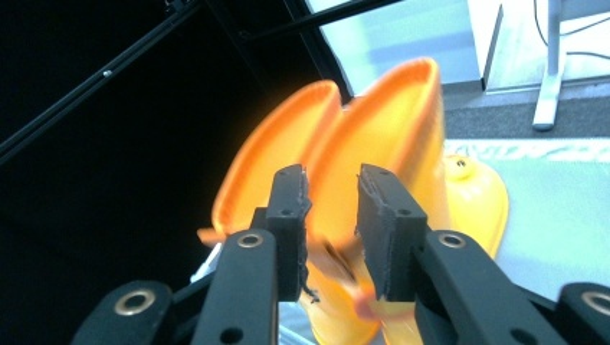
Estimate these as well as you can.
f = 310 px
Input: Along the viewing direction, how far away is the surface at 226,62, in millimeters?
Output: The camera is 1380 millimeters from the surface at 226,62.
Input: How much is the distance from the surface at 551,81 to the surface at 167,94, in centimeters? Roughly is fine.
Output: Close to 166 centimeters.
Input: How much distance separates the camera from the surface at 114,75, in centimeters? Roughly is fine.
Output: Looks like 104 centimeters.
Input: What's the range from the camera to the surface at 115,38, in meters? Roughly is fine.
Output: Its depth is about 1.04 meters.
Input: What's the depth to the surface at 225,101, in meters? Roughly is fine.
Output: That's 1.40 meters.
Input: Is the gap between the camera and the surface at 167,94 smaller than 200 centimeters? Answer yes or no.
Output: yes
